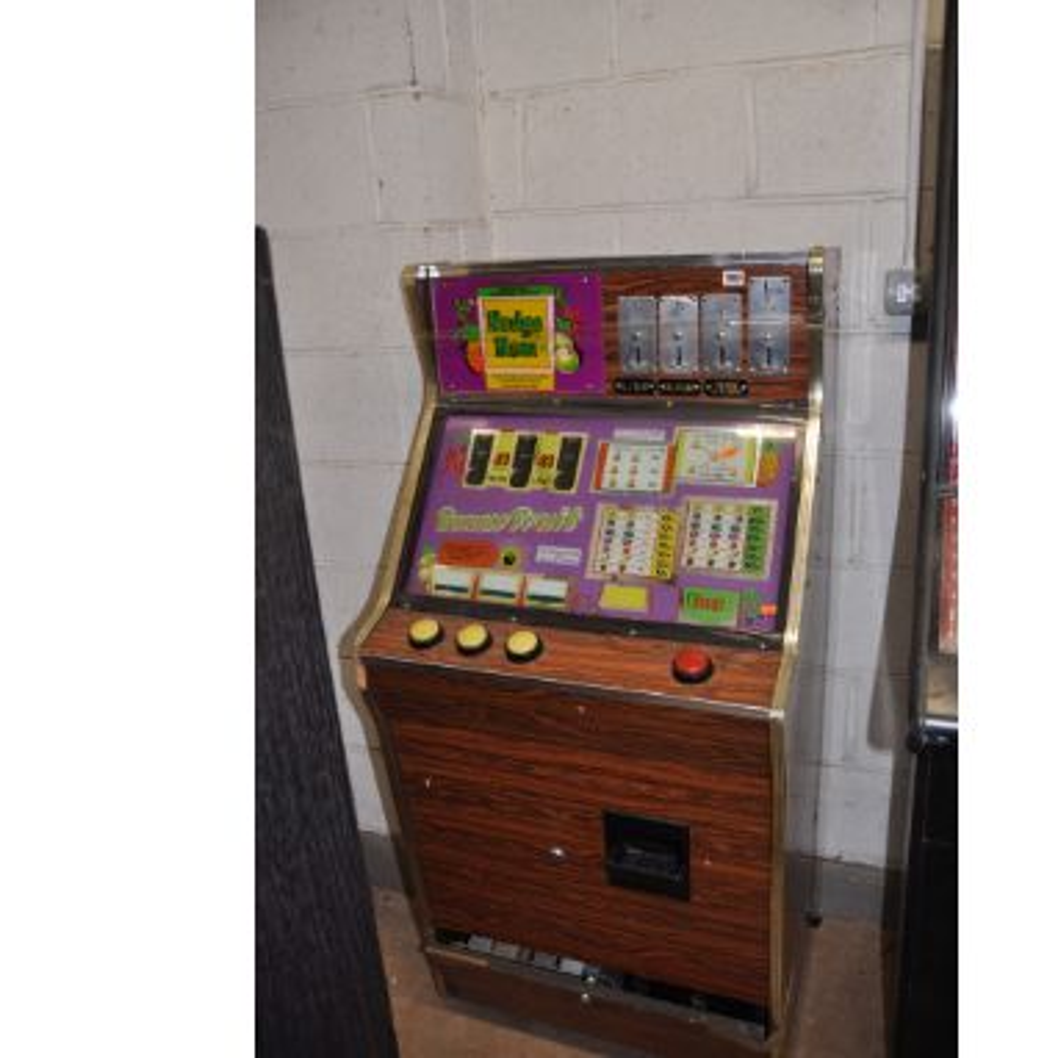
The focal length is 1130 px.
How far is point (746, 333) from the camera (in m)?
1.692
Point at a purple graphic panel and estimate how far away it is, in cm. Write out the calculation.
Position in the image: (610, 519)
Edge pixels: (422, 510), (790, 522)
Size in the image = √((790 - 422)² + (522 - 510)²) = 368 px
True size ≈ 57.0 cm
Depth = focal length · true size / size in the image = 1130 · 57.0 / 368 = 175.0 cm
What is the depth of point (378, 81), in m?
1.958
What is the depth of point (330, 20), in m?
1.953
